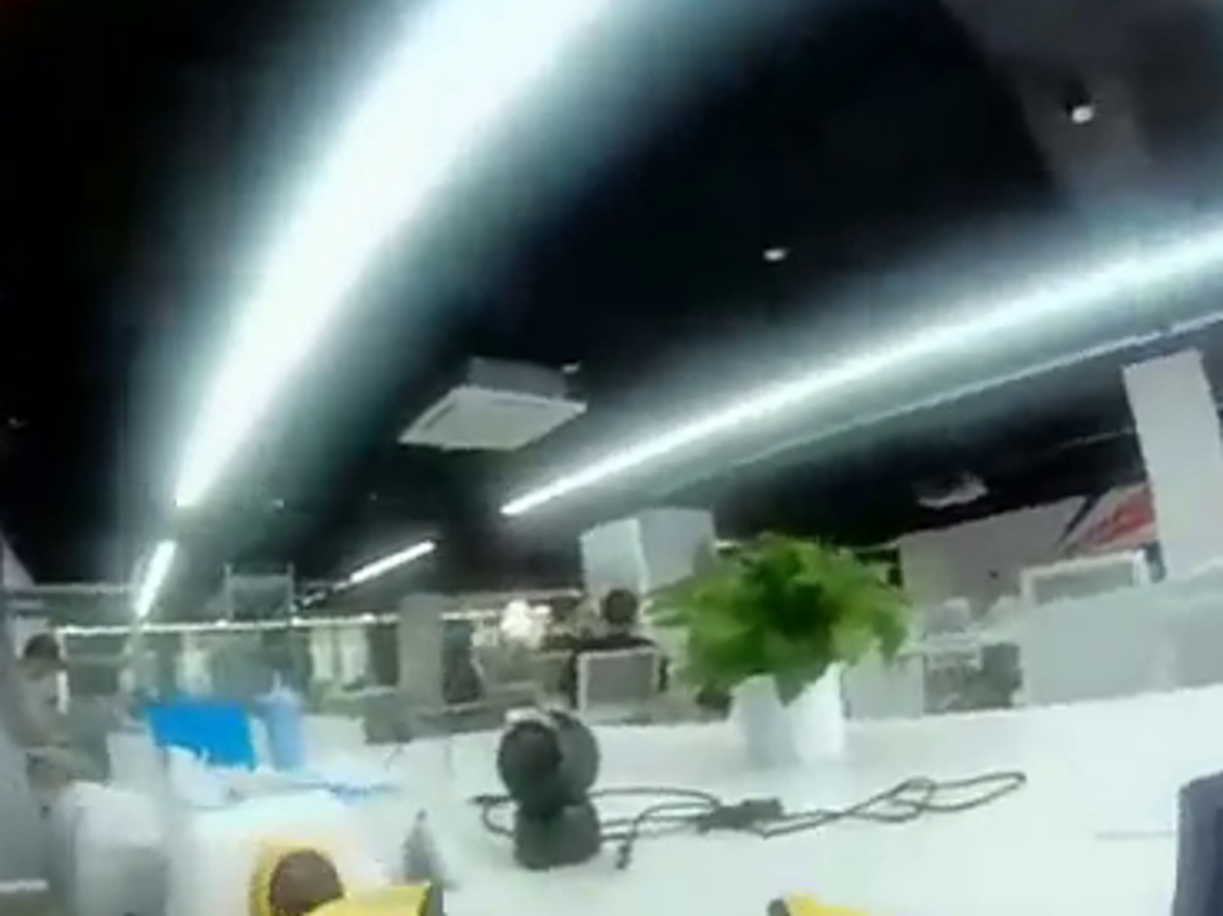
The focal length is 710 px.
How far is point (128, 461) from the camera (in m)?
3.569
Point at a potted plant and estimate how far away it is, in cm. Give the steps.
Pixel: (778, 614)
Edge pixels: (725, 691), (880, 570)
Size in pixels = √((880 - 725)² + (691 - 570)²) = 197 px
Actual size ≈ 25.9 cm
Depth = focal length × actual size / size in pixels = 710 × 25.9 / 197 = 93.3 cm
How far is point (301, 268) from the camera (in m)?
2.338
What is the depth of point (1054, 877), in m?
0.361
